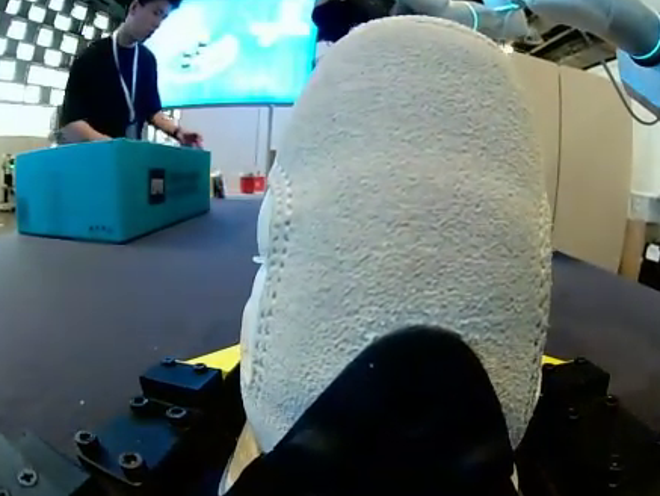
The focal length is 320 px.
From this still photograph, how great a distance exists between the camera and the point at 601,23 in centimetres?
25.5

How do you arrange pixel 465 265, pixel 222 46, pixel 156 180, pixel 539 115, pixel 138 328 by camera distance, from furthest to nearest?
pixel 539 115
pixel 222 46
pixel 156 180
pixel 138 328
pixel 465 265

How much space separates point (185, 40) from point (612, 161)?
316.4cm

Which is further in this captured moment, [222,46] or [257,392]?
[222,46]

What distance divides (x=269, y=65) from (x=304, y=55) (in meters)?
0.181

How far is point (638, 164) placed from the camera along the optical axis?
5.829 ft

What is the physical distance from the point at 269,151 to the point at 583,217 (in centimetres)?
240.3

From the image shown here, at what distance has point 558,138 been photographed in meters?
1.868

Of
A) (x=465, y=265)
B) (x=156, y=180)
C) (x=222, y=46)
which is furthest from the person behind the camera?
(x=222, y=46)

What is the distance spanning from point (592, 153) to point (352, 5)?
2596 mm

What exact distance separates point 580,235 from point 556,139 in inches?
32.13

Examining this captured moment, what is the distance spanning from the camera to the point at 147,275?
0.273 m

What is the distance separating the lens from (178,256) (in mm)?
346

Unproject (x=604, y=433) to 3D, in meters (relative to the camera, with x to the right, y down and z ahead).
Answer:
(0.055, 0.041, 0.039)

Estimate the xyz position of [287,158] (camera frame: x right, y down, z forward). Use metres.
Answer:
(-0.008, -0.017, 0.060)

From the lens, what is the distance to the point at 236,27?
1.307 metres

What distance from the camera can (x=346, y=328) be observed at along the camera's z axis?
0.177ft

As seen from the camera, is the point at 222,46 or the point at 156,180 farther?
the point at 222,46

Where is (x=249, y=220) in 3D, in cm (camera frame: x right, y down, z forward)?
(-15.7, -5.2, 61.1)

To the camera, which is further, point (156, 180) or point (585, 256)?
point (585, 256)

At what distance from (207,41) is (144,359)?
169.1 centimetres

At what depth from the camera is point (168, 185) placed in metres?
0.501

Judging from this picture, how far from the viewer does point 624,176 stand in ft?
5.847
